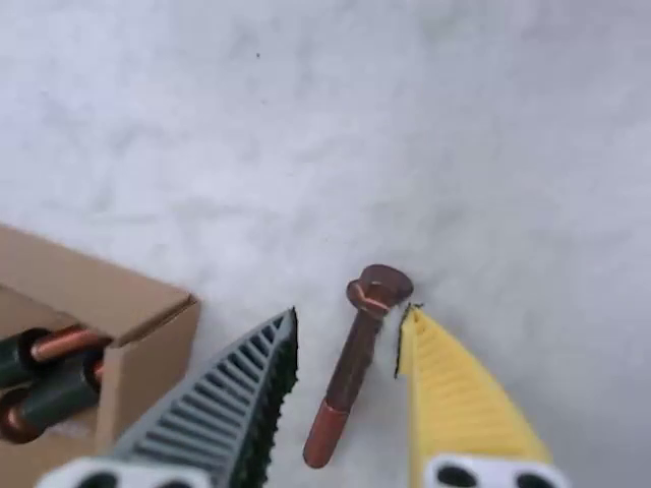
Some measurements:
In this photo, does the cardboard box at pixel (113, 290) lie less than 8.8 cm from the point the shot was taken from? (Y/N) N
The bolt at pixel (355, 379) is how far from the camera? 14.6 cm
Estimate the camera's range to pixel (516, 329). 14.2 cm
Depth to pixel (366, 317), please. 14.1 cm
Which one's further back, pixel (427, 111) or pixel (25, 37)? pixel (25, 37)
what depth is pixel (451, 57) at 13.1 cm
